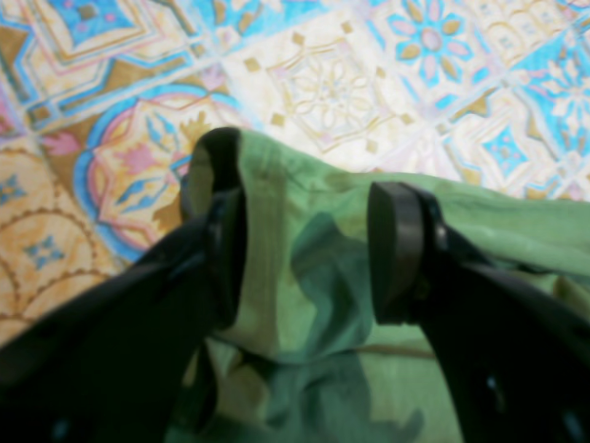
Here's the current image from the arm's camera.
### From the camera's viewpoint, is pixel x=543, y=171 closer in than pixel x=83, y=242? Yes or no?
No.

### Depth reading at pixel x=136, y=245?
It's 14.8 cm away.

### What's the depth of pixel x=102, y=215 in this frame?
It's about 14.8 cm away.

